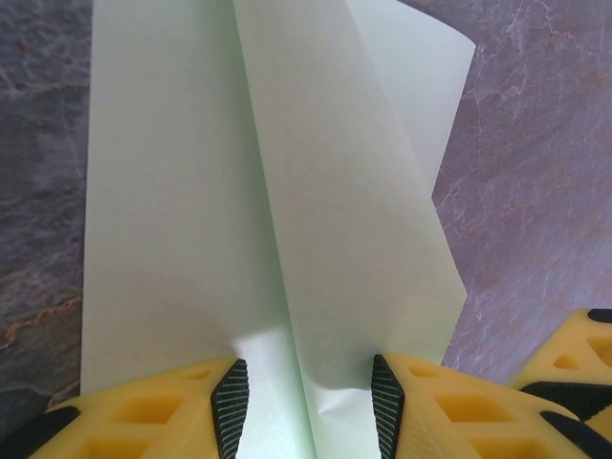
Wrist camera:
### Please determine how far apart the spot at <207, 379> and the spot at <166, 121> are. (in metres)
roughly 0.05 m

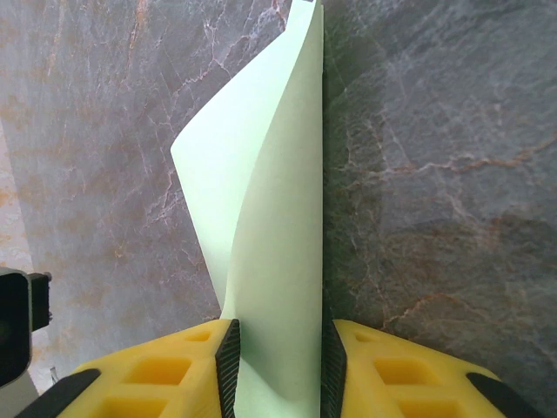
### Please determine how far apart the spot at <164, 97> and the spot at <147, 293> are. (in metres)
roughly 0.11 m

